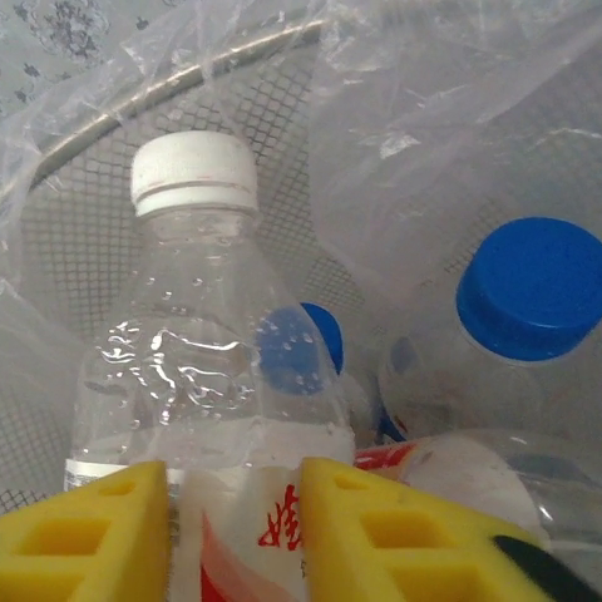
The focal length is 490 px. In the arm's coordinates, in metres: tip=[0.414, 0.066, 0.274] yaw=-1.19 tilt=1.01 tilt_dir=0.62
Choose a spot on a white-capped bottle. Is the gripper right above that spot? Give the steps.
White-capped bottle: at (198, 364)
Spot straight below the gripper: (236, 486)
Gap right in the picture ≈ -0.003 m
Gap up in the picture ≈ 0.020 m
Picture right, in the arm's axes = (cos(yaw), sin(yaw)) = (cos(-1.19), sin(-1.19)) = (0.372, -0.928)
Picture up, in the arm's axes = (-sin(yaw), cos(yaw)) = (0.928, 0.372)
Move = gap right × picture right + gap up × picture up = -0.003 × (0.372, -0.928) + 0.020 × (0.928, 0.372) = (0.017, 0.010) m
Target = tip + move = (0.414, 0.066) + (0.017, 0.010) = (0.431, 0.076) m
Length of the move = √(0.017² + 0.010²) = 0.01972 m
Lined up (within 0.02 m)? 0.01972 < 0.02, so yes
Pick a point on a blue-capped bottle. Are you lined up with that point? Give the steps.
Blue-capped bottle: at (536, 315)
Spot straight below the gripper: (236, 486)
Gap right in the picture ≈ 0.073 m
Gap up in the picture ≈ 0.051 m
Picture right, in the arm's axes = (cos(yaw), sin(yaw)) = (cos(-1.19), sin(-1.19)) = (0.372, -0.928)
Picture up, in the arm's axes = (-sin(yaw), cos(yaw)) = (0.928, 0.372)
Move = gap right × picture right + gap up × picture up = 0.073 × (0.372, -0.928) + 0.051 × (0.928, 0.372) = (0.074, -0.049) m
Target = tip + move = (0.414, 0.066) + (0.074, -0.049) = (0.488, 0.017) m
Length of the move = √(0.074² + (-0.049)²) = 0.089 m
Lined up (within 0.02 m)? 0.089 ≥ 0.02, so no
